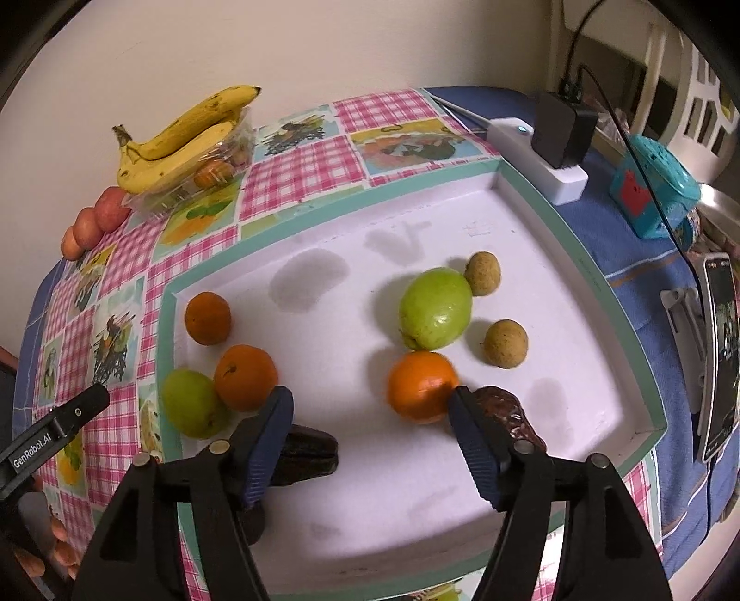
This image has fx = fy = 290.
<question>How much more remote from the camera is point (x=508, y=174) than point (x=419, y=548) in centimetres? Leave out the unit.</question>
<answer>7.0</answer>
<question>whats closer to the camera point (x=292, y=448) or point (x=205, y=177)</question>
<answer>point (x=292, y=448)</answer>
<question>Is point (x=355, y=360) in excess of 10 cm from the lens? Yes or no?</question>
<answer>Yes.</answer>
